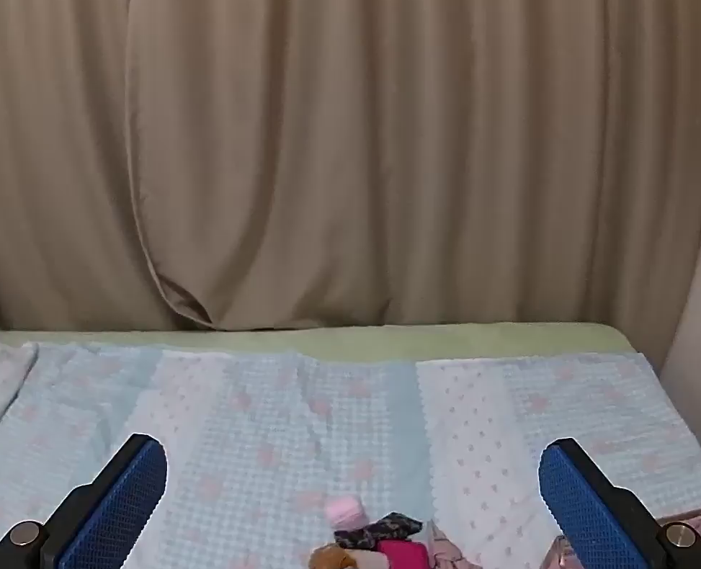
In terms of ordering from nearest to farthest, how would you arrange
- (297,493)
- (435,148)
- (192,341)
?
(297,493) < (435,148) < (192,341)

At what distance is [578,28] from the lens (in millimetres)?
714

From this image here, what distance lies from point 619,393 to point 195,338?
98.4cm

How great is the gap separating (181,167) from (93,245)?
0.323 m

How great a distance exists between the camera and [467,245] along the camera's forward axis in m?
0.931

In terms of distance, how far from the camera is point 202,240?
0.909 metres

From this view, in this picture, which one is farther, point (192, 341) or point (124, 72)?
point (192, 341)

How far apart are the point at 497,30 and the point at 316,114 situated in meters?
0.398

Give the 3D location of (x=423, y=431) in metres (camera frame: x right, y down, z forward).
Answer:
(0.131, 0.261, 0.758)

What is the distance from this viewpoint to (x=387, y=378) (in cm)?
89.7

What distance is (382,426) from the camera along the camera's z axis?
779 mm

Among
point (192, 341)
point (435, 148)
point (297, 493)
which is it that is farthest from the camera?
point (192, 341)

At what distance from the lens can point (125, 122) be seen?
2.609 feet

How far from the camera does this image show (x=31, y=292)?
1018 millimetres

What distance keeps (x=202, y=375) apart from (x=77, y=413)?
314 mm

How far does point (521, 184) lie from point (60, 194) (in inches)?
40.97

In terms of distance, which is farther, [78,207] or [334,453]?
[78,207]

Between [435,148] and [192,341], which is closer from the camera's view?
[435,148]

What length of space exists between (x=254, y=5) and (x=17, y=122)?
63.8 centimetres

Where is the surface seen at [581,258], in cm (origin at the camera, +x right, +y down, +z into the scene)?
(52.9, -6.7, 92.1)

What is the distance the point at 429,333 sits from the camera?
3.379ft

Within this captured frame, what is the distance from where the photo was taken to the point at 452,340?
0.995m

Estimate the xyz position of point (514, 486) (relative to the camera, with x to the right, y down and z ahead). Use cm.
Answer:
(26.6, 32.1, 62.6)
